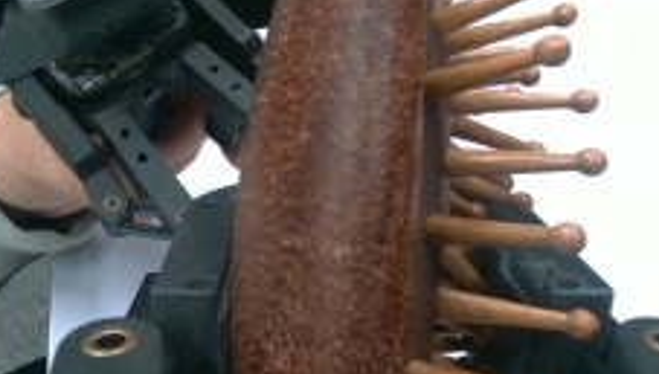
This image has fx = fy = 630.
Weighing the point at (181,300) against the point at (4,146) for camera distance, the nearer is the point at (181,300).
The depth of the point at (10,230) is 11 inches.
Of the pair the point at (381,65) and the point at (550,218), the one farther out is the point at (550,218).
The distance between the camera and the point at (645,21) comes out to 18 inches.
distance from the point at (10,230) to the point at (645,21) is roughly 17 inches
